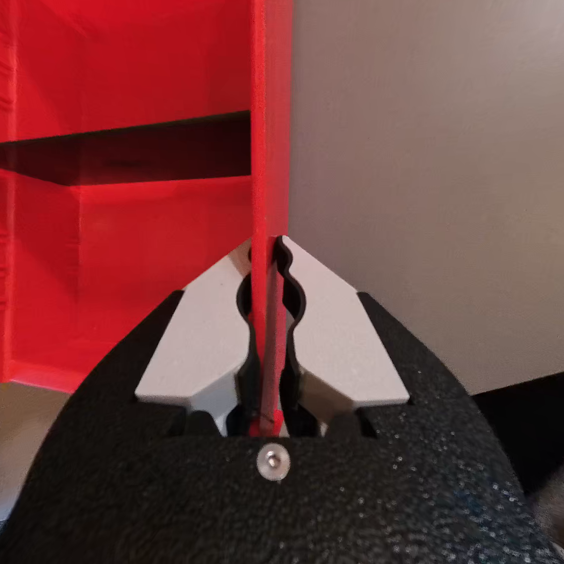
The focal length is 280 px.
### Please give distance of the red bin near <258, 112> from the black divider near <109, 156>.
112 millimetres

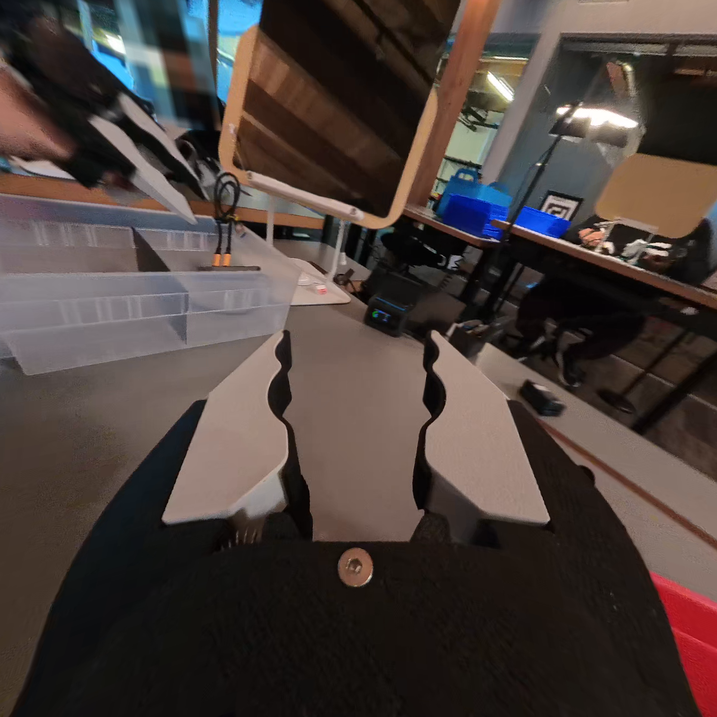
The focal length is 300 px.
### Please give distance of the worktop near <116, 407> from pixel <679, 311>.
1769 millimetres

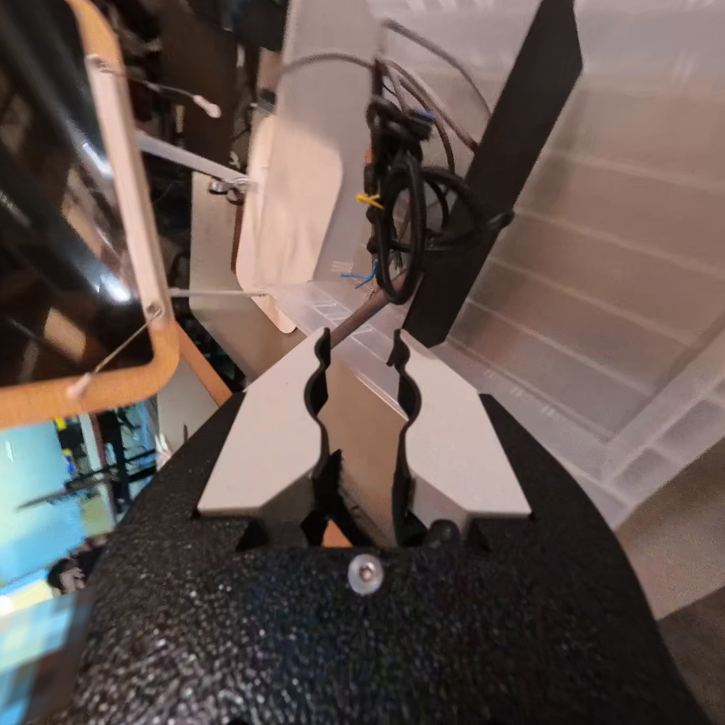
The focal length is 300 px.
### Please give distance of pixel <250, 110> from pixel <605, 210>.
446 millimetres

